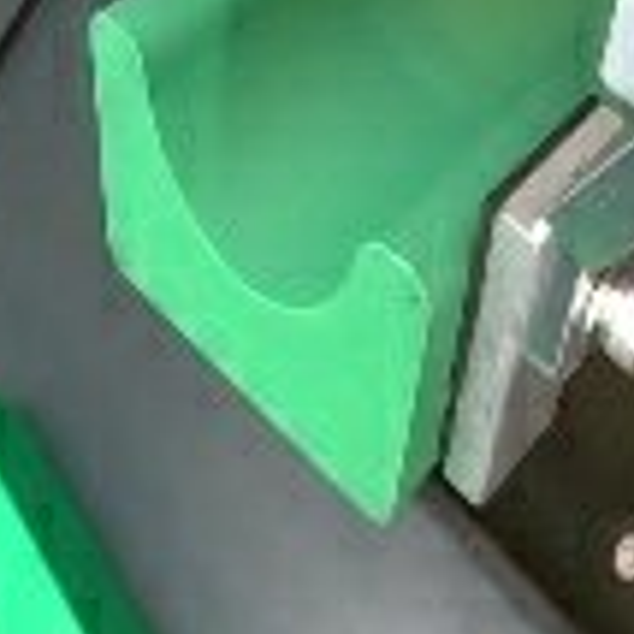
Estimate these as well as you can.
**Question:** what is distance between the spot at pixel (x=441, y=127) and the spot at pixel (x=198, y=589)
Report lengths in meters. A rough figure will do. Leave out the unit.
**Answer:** 0.22

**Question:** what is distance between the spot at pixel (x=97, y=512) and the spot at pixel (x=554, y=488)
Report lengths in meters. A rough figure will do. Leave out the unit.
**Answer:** 0.17

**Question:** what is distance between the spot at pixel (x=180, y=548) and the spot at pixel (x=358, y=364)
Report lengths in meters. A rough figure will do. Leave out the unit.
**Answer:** 0.24

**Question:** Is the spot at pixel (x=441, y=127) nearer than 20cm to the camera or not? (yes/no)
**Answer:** Yes.

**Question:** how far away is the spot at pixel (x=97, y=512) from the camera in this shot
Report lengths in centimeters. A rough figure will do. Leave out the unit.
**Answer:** 36

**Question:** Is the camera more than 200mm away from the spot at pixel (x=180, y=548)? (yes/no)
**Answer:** Yes.

